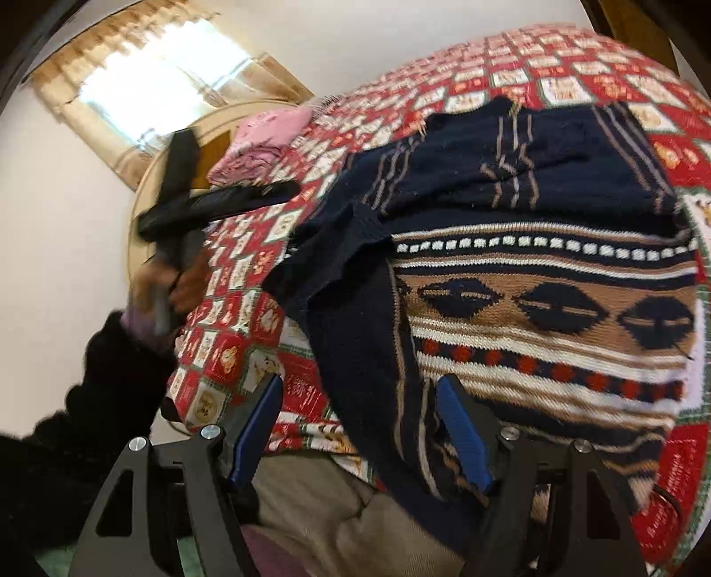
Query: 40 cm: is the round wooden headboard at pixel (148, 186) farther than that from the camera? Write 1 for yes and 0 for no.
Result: 1
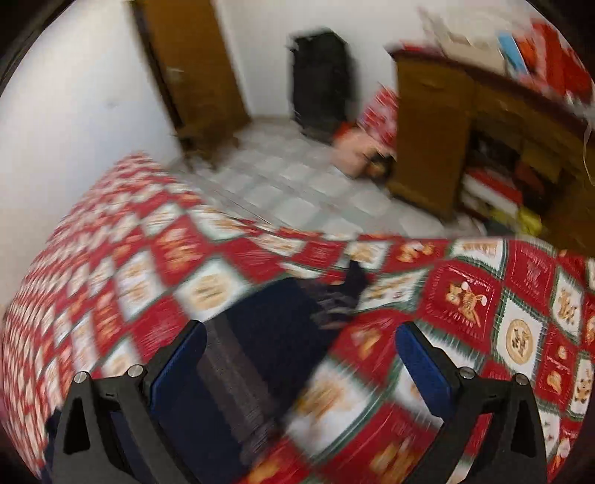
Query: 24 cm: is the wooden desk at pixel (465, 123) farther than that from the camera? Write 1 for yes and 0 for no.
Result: 1
